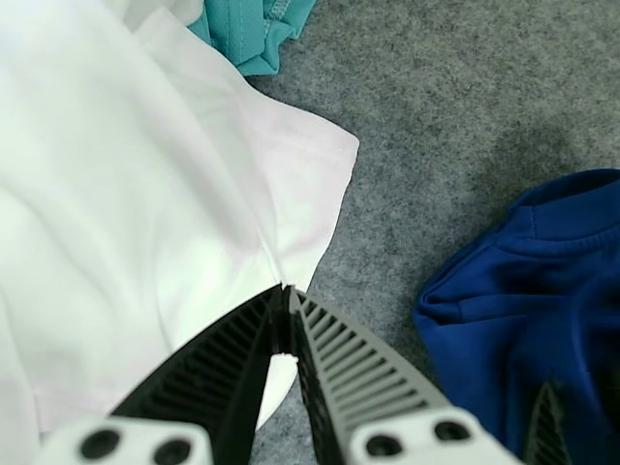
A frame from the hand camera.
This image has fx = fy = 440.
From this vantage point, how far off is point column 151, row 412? 8.1cm.
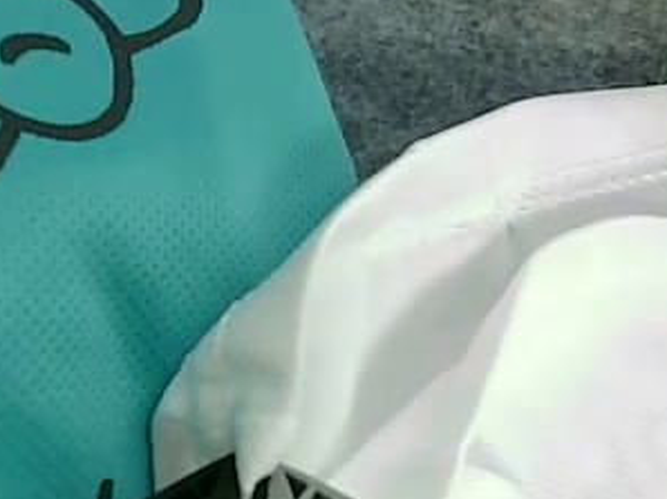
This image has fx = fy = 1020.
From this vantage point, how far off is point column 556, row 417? 15.6cm.
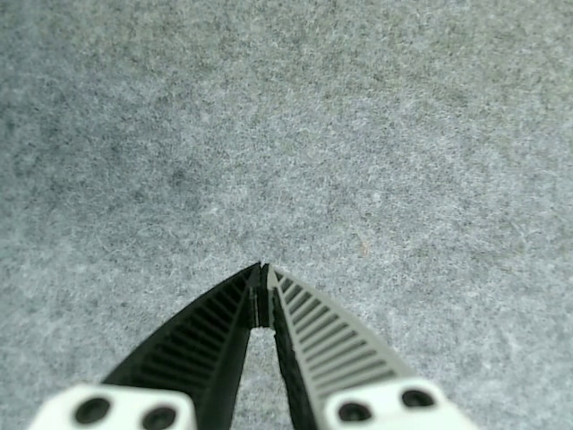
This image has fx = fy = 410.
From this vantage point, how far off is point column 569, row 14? 16.3cm.
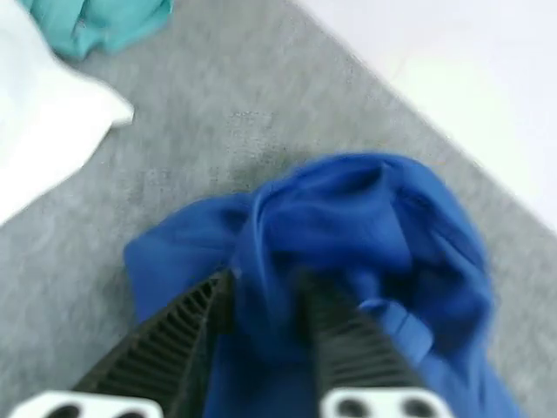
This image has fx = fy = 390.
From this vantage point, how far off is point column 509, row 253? 26.5cm.
